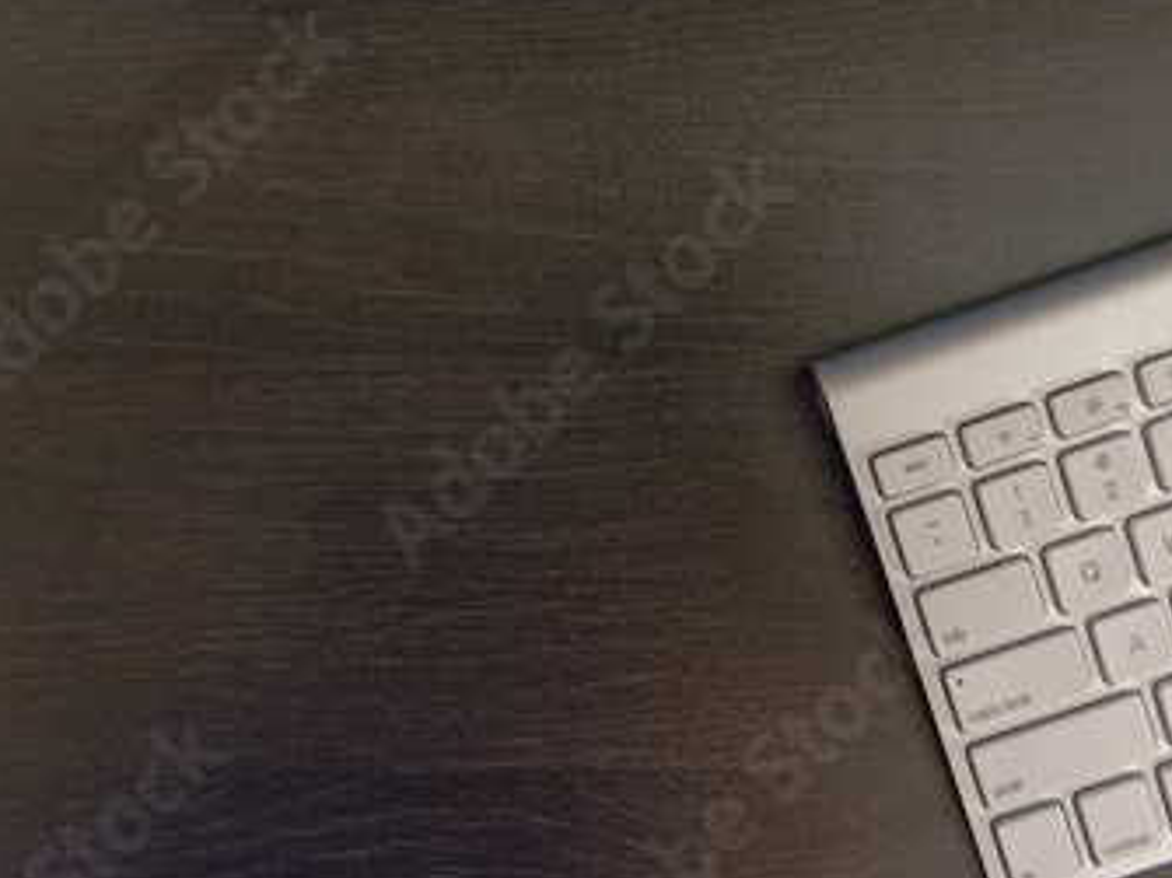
From one end to the other, the keyboard key seen at (1065, 753) is roughly 0.039 metres.
